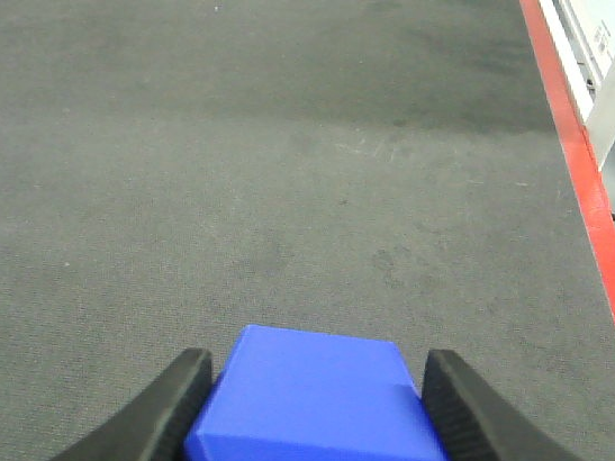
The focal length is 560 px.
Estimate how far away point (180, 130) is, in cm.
61.1
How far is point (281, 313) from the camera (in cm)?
45.0
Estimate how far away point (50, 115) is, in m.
0.622
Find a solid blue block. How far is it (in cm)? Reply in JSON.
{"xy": [313, 443], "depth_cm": 8.9}
